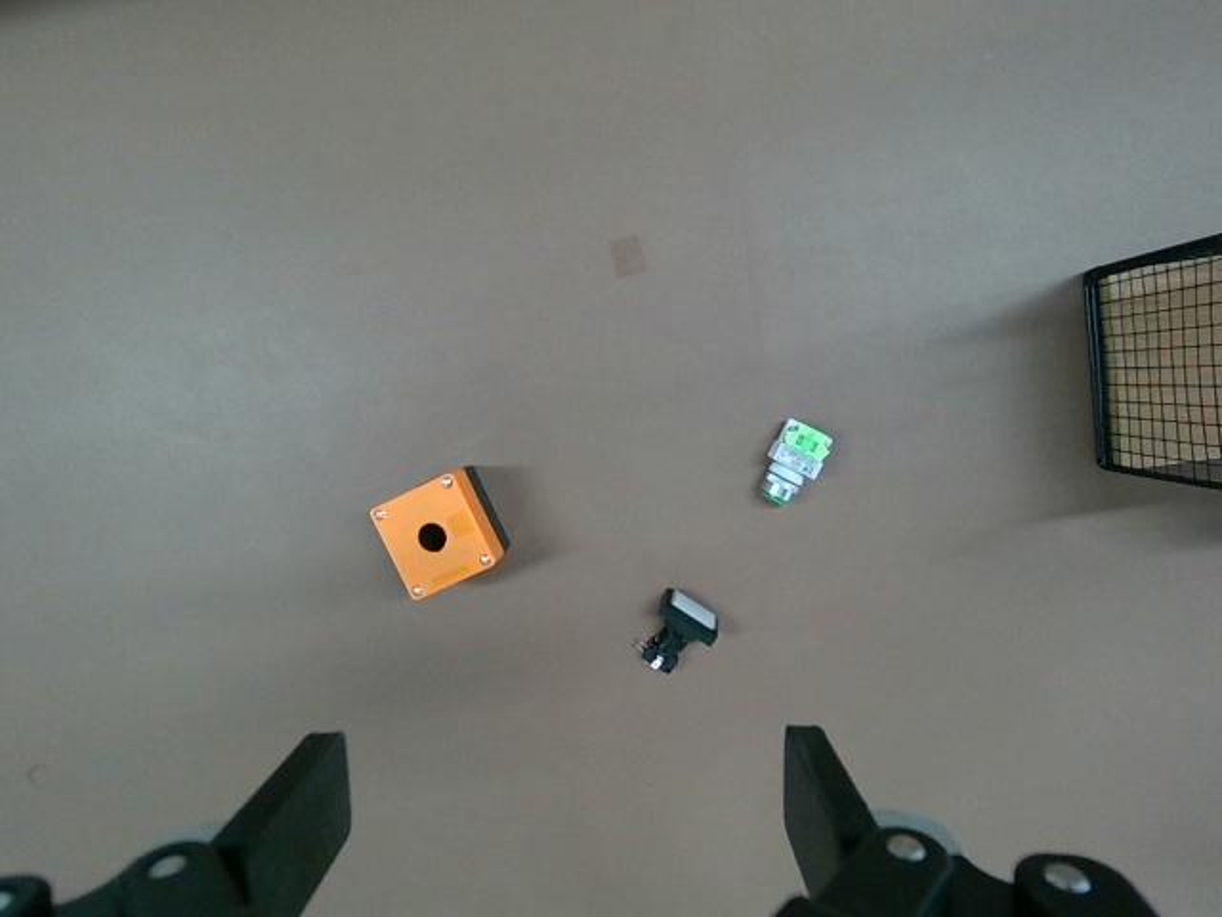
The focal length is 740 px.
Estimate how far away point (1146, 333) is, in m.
0.53
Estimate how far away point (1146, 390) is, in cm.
53.5
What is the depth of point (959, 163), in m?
0.57
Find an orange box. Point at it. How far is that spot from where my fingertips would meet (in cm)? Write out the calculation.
Where the fingertips would meet: at (570, 746), depth ≈ 16.4 cm
Orange box: at (443, 533), depth ≈ 55.8 cm
Forward = object depth - fingertip depth = 55.8 - 16.4 = 39.4 cm
Right of the fingertips ≈ -12.0 cm
Down from the fingertips ≈ -1.2 cm
Straight-line distance = √(forward² + right² + down²) = √(39.4² + (-12.0)² + (-1.2)²) = 41.2 cm
